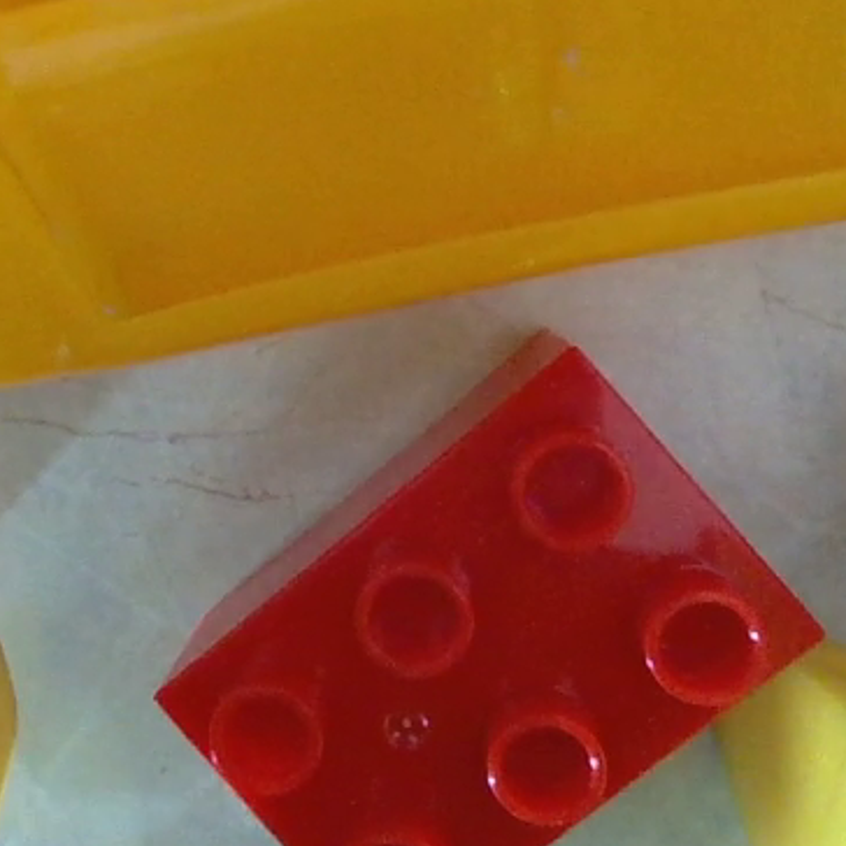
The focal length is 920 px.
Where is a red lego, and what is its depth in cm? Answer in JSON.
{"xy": [531, 610], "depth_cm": 7.5}
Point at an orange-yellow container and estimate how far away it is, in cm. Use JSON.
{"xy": [70, 128], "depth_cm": 5.0}
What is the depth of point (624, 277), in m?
0.091
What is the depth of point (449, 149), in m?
0.054
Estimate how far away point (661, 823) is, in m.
0.096
